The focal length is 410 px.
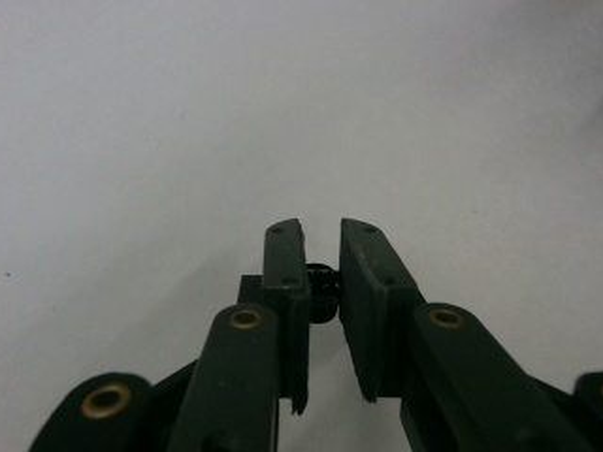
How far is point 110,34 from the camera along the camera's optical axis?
19.6cm

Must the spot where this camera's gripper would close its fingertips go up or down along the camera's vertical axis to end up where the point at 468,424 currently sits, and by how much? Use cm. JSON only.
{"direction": "down", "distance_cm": 1.7}

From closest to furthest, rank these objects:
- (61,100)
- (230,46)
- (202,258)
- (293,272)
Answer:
(293,272)
(202,258)
(61,100)
(230,46)

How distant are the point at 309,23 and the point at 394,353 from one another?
18.4 cm

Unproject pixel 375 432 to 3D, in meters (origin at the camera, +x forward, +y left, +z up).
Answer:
(0.117, -0.021, -0.059)

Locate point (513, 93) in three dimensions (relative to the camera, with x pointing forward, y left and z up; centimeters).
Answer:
(19.0, -9.7, 6.1)

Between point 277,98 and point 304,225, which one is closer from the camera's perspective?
point 304,225

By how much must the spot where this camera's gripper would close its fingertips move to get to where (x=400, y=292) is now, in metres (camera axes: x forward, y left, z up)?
(-0.038, -0.013, -0.005)

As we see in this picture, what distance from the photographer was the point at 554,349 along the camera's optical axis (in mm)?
131

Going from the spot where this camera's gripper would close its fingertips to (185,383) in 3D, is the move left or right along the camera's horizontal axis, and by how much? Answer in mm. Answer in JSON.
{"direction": "left", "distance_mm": 24}

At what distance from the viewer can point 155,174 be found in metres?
0.155

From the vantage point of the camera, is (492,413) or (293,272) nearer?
(492,413)

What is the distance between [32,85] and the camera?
0.577ft

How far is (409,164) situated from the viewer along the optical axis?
16.5 centimetres

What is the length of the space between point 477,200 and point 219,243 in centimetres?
9.8

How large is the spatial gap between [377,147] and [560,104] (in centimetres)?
9.1

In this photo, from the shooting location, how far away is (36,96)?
0.173 meters

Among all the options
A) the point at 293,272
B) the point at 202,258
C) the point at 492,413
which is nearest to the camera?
the point at 492,413

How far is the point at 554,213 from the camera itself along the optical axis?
157 mm

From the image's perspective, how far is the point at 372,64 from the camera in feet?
0.638

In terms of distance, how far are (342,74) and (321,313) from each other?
0.422 ft

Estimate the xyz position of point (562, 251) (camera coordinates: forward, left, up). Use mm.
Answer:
(149, -93, -9)

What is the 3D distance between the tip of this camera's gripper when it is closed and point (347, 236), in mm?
18

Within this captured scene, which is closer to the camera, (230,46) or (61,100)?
(61,100)

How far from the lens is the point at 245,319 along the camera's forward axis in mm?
73

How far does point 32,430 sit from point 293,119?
139 millimetres

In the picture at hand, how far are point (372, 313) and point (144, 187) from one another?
0.109m
